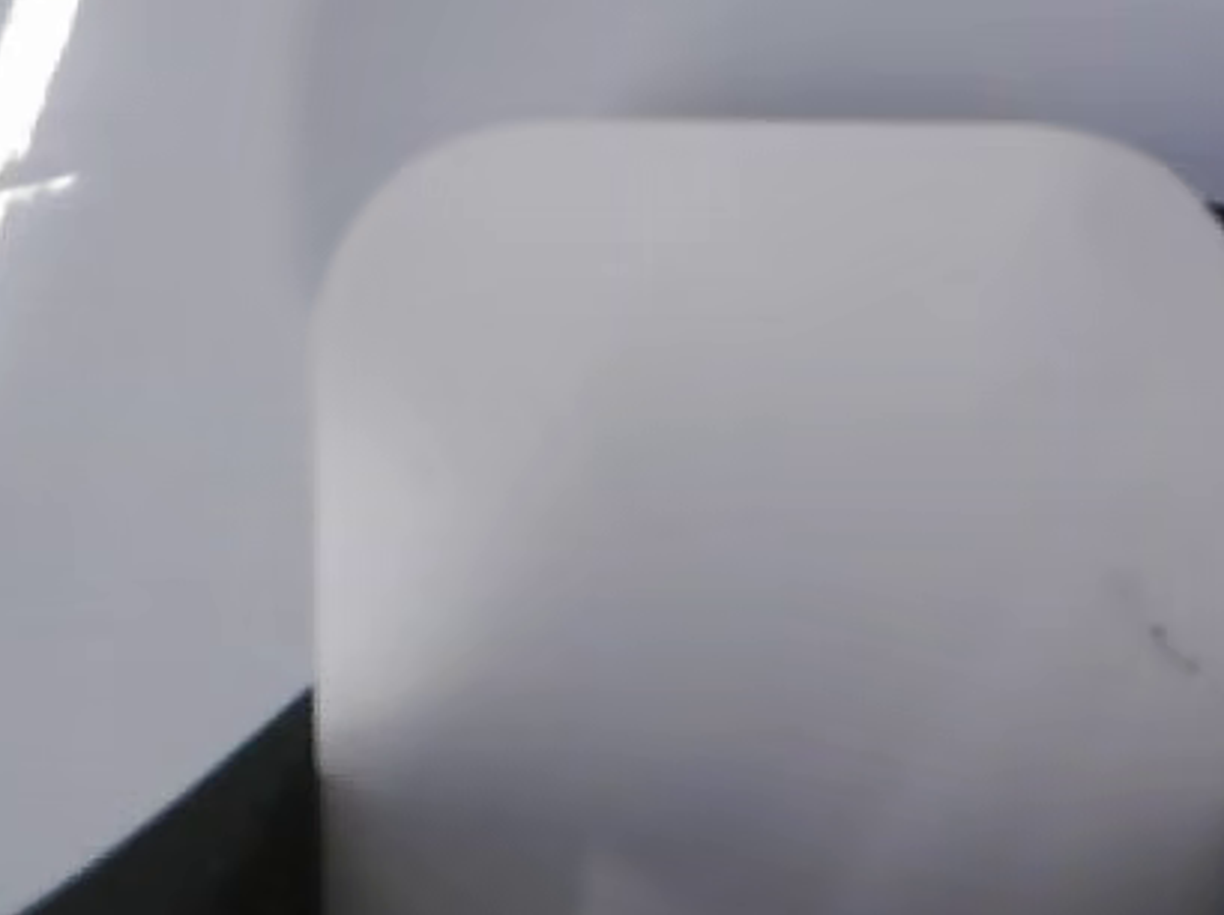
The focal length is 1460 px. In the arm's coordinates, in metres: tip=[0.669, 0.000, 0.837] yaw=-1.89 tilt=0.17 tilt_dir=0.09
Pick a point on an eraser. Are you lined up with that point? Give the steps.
Eraser: at (785, 563)
Going straight down, the gripper lands at: (776, 755)
Error right in the picture ≈ 0.001 m
Error up in the picture ≈ 0.025 m
Picture right, in the arm's axes = (cos(yaw), sin(yaw)) = (cos(-1.89), sin(-1.89)) = (-0.314, -0.949)
Picture up, in the arm's axes = (-sin(yaw), cos(yaw)) = (0.949, -0.314)
Move = error right × picture right + error up × picture up = 0.001 × (-0.314, -0.949) + 0.025 × (0.949, -0.314) = (0.023, -0.009) m
Goal = tip + move = (0.669, 0.000) + (0.023, -0.009) = (0.692, -0.009) m
Length of the move = √(0.023² + (-0.009)²) = 0.025 m
Lined up (within 0.02 m)? 0.025 ≥ 0.02, so no
